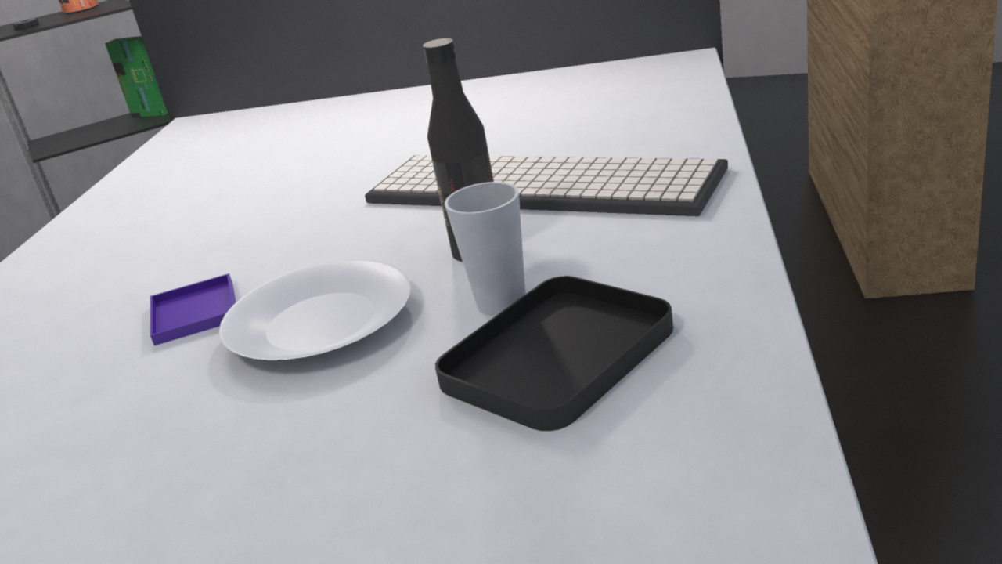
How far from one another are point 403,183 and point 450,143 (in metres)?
0.267

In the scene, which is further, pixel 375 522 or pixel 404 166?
pixel 404 166

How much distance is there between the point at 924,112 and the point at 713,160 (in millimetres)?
1229

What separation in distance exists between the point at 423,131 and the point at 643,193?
483mm

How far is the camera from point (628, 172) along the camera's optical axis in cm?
112.4

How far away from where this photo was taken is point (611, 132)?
51.12 inches

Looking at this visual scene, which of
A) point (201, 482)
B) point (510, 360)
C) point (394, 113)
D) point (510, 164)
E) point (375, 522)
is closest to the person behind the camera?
point (375, 522)

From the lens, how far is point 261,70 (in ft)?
5.501

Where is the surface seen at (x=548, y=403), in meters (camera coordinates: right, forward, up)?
(0.038, 0.768, -0.098)

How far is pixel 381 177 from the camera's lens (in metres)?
1.294

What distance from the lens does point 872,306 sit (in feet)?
7.578

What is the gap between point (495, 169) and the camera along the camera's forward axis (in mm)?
1202

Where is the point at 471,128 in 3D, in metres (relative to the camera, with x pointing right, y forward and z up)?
(-0.030, 0.959, 0.156)

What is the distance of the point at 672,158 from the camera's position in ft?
3.761

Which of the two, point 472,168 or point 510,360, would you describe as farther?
point 472,168

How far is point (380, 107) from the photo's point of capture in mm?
1584

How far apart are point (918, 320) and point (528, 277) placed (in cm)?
157.9

